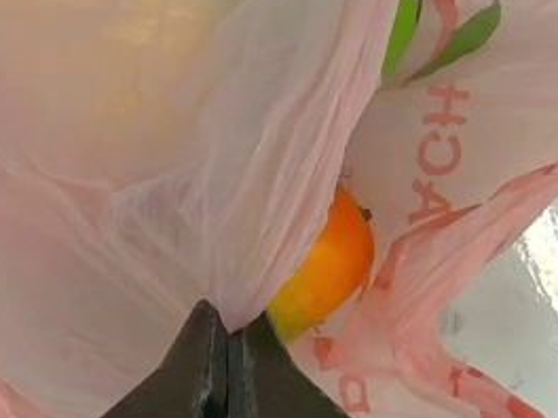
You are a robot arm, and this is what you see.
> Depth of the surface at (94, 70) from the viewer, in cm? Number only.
27.5
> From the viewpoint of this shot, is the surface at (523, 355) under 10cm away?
No.
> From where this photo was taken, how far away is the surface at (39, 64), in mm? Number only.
274
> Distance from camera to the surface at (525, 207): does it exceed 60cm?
No.
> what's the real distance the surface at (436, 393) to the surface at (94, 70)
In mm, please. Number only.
164
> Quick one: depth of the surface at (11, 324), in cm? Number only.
25.7
